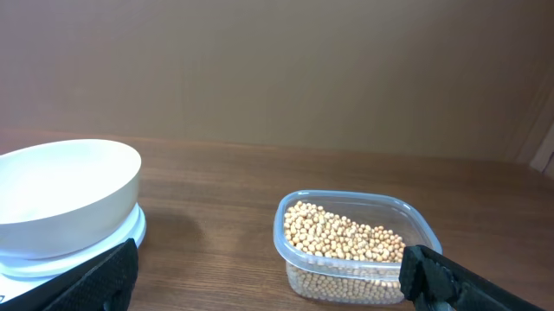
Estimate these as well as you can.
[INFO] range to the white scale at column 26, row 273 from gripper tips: 29 cm
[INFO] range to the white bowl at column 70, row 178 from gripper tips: 38 cm
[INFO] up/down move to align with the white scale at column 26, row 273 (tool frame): down 14 cm
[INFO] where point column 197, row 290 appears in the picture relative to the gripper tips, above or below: below
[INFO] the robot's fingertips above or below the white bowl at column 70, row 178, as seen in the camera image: below
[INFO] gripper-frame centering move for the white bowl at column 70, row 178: left 27 cm, down 11 cm
